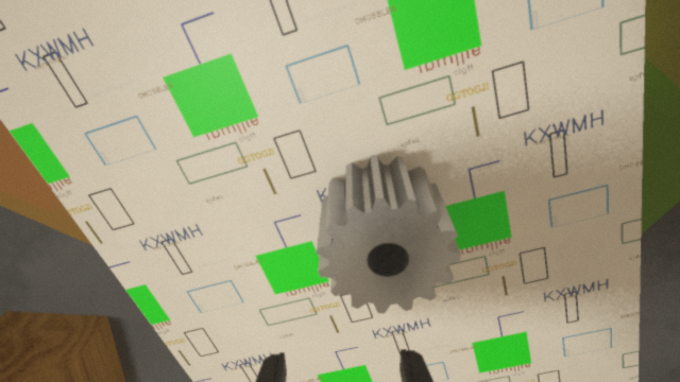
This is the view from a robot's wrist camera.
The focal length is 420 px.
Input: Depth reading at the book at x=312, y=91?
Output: 0.100 m
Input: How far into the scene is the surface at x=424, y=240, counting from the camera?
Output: 0.092 m
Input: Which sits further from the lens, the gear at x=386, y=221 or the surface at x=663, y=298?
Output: the surface at x=663, y=298
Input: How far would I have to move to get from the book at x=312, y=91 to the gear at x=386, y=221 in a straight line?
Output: 0.036 m
